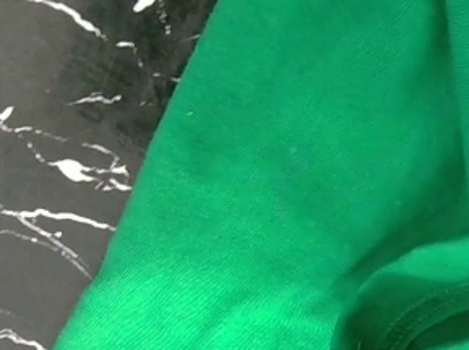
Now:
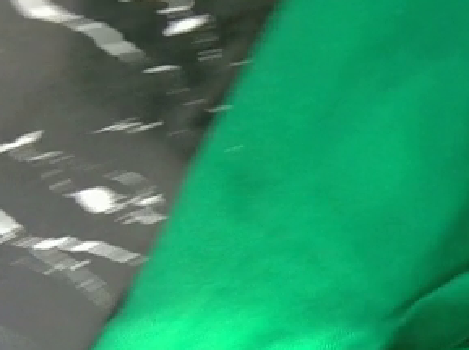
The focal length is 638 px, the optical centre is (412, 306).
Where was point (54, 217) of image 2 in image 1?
[33, 188]
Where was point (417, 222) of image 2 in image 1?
[362, 181]
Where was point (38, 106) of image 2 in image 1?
[15, 81]
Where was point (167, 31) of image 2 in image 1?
[136, 7]
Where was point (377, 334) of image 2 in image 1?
[338, 293]
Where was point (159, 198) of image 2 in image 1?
[131, 165]
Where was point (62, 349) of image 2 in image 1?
[49, 315]
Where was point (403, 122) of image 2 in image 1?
[342, 86]
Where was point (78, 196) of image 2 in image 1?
[58, 165]
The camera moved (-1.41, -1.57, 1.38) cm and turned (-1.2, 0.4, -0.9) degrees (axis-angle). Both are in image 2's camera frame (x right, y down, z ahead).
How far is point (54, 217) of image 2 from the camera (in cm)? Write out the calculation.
Match in image 1: (33, 188)
Lens distortion: small
Without the rotation = (33, 188) rotated by (1.2, -0.4, 0.9) degrees = (27, 168)
Disparity in y = 168 - 217 = -49 px
Pixels from centre = 168 - 306 = -138 px
Depth = (focal length · move down - pixels from centre · move ahead) / disparity = (638 · (-1.57) - (-138) · 1.38) / (-49) = (-1001.66 - (-190.44)) / (-49) = -811.22 / (-49) = 16.6 cm
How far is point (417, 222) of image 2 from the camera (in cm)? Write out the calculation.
Match in image 1: (362, 181)
Lens distortion: small
Without the rotation = (362, 181) rotated by (1.2, -0.4, 0.9) degrees = (359, 166)
Disparity in x = 359 - 417 = -58 px
Pixels from centre = 359 - 412 = -53 px
Depth = (focal length · move right - pixels from centre · move ahead) / disparity = (638 · (-1.41) - (-53) · 1.38) / (-58) = (-899.58 - (-73.14)) / (-58) = -826.44 / (-58) = 14.2 cm
